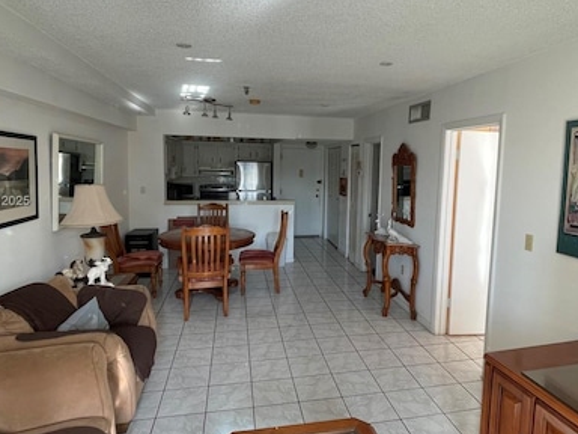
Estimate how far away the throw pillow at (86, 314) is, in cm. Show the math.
Opposite edges: (57, 328), (109, 328)
Actual span ≈ 32.4 cm
Span in the image = 109 - 57 = 52 px
Focal length ≈ 390 px
Depth = focal length * actual span / span in the image = 390 * 32.4 / 52 = 243.0 cm
